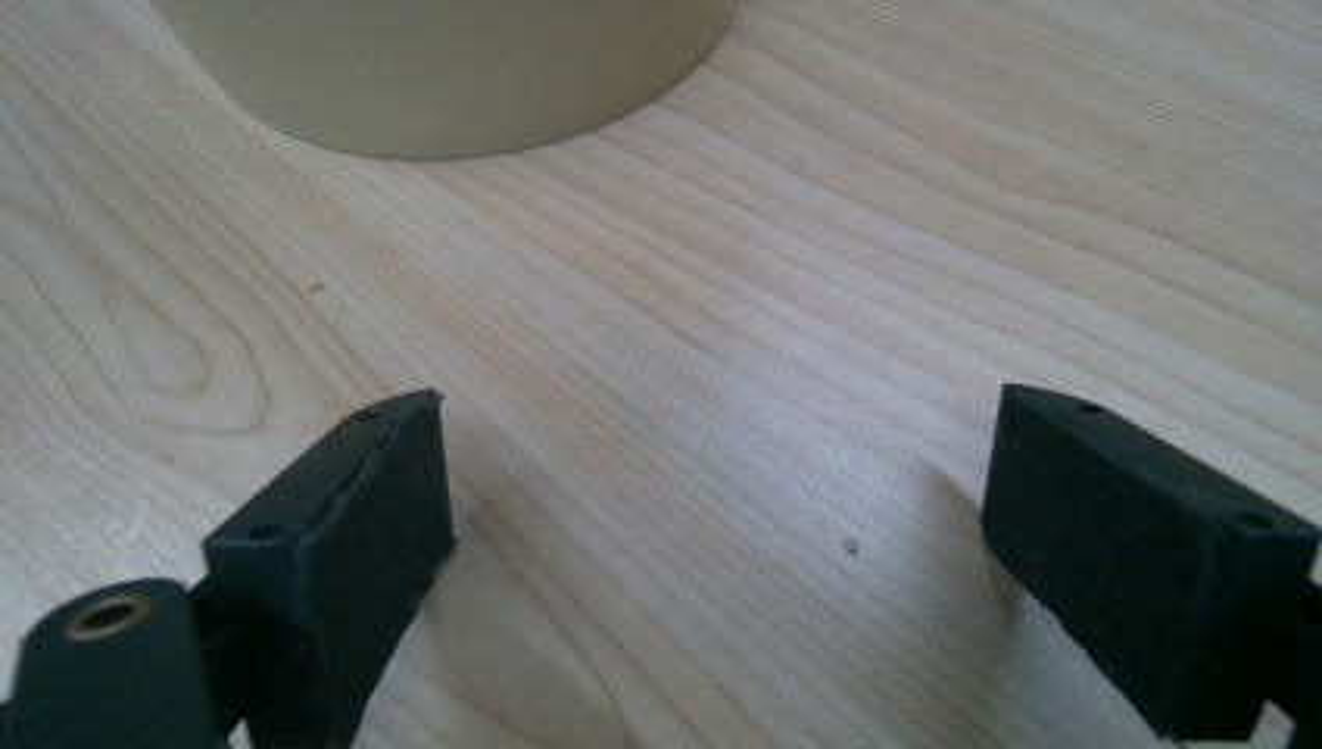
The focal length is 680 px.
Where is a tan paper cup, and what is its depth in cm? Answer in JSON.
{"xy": [400, 79], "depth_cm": 12.1}
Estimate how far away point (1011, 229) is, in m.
0.129
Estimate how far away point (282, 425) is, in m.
0.109
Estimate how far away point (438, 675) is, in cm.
9.2
